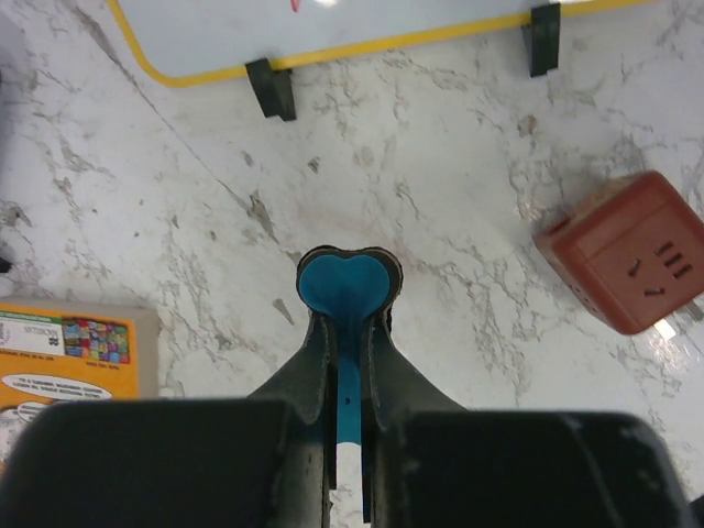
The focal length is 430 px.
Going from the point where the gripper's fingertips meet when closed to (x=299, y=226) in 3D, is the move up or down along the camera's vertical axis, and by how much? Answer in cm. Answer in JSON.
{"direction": "up", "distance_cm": 4.4}

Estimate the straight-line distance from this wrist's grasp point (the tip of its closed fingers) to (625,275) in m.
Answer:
0.130

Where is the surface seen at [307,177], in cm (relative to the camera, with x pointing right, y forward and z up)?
(-3.2, 27.6, 5.6)

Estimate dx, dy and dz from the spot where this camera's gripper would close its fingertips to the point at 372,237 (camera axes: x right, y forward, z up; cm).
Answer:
(1.0, 12.2, 3.6)

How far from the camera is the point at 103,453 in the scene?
0.033 metres

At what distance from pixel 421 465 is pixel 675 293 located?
206mm

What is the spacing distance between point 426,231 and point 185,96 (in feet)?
0.602

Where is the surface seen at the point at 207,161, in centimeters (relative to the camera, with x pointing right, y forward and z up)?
(-10.1, 28.8, 7.0)

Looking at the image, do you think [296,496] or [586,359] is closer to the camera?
[296,496]

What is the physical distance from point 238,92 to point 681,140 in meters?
0.262

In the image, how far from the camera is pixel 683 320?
241 millimetres

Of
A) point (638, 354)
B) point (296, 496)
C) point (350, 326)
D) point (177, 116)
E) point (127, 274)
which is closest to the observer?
point (296, 496)

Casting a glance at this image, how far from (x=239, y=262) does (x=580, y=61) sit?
0.238 meters

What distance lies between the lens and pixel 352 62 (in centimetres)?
26.2

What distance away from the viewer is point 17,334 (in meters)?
0.306

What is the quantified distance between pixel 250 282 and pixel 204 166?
0.084 metres

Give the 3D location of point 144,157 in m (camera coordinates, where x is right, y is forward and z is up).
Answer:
(-0.148, 0.298, 0.075)

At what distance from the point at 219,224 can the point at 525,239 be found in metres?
0.196

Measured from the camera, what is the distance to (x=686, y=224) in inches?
7.34

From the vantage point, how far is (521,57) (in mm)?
243

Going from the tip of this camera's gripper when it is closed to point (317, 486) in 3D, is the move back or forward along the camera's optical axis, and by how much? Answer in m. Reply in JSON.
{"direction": "back", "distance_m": 0.091}

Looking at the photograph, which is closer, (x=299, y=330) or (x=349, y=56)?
(x=349, y=56)

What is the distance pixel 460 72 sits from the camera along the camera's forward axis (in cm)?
25.1

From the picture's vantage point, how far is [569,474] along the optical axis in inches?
1.29

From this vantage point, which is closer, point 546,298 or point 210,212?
point 546,298

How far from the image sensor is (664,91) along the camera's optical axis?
0.758 feet

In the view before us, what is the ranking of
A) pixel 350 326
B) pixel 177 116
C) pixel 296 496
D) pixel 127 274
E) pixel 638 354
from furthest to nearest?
1. pixel 127 274
2. pixel 177 116
3. pixel 638 354
4. pixel 350 326
5. pixel 296 496
